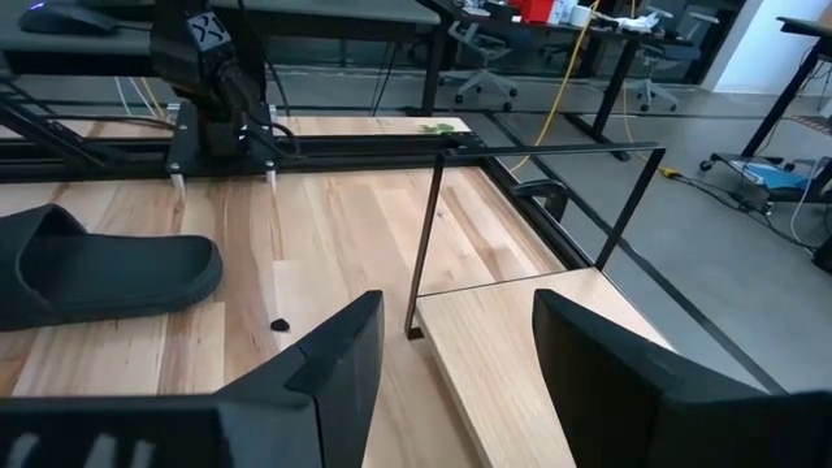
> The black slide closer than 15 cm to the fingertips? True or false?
False.
